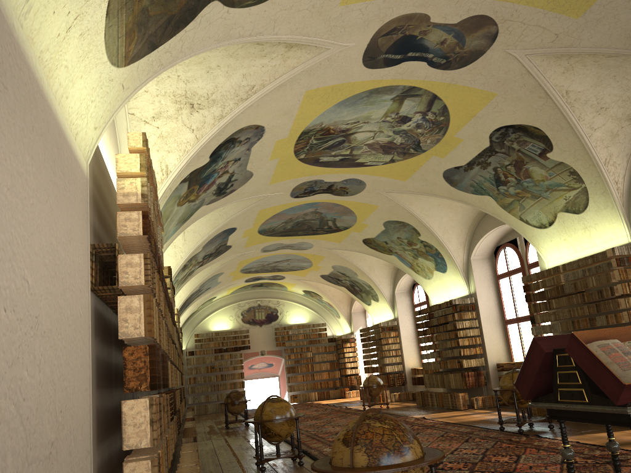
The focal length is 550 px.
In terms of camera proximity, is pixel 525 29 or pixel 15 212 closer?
pixel 15 212

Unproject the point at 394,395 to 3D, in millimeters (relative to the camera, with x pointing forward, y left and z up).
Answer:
(25962, -3763, -7021)

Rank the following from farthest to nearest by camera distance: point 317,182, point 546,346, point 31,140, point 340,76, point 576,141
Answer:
point 317,182 → point 576,141 → point 340,76 → point 546,346 → point 31,140

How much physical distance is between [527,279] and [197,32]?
464 inches

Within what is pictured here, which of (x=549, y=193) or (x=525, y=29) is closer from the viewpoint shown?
(x=525, y=29)

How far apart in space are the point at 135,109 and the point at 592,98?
9101 millimetres

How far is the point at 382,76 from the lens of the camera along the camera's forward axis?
11.0 metres

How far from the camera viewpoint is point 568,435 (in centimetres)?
1140

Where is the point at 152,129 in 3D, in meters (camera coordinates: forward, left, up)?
(9.69, 2.89, 2.10)

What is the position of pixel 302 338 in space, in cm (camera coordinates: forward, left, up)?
(3519, 85, -587)

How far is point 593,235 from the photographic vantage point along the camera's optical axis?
45.1ft

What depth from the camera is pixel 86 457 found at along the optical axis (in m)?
4.85

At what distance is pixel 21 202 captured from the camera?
129 inches

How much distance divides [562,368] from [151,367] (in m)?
4.54

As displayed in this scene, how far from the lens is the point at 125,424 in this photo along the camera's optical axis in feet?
18.5

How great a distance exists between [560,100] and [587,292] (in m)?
4.65

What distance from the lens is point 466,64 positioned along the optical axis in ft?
35.5

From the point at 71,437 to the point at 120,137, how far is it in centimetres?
651

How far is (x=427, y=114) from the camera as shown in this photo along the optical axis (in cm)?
1279

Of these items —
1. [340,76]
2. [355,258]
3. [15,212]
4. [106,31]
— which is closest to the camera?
[15,212]

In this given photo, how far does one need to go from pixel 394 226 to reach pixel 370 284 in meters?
7.71

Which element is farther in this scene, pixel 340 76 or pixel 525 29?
pixel 340 76

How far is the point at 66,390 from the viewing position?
422 cm
